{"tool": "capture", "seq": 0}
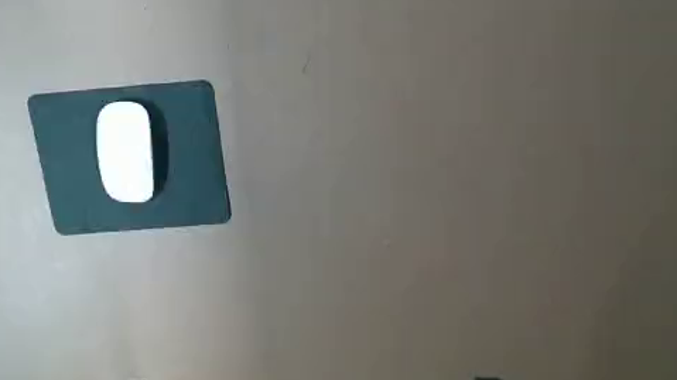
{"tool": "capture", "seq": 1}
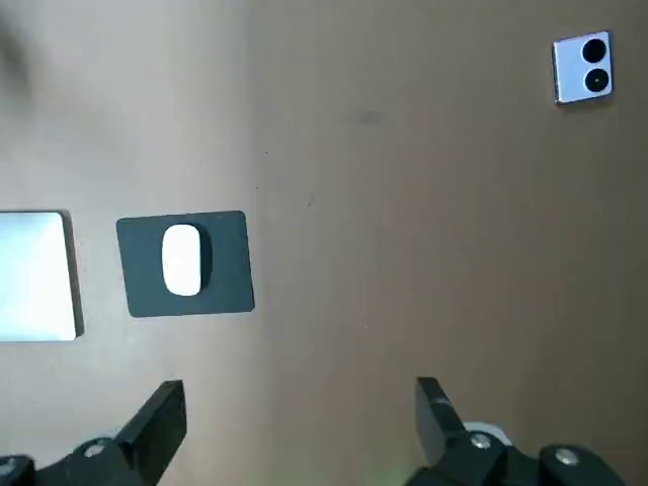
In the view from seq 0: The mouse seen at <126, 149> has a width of six centimetres.
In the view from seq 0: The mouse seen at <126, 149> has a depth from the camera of sixty centimetres.
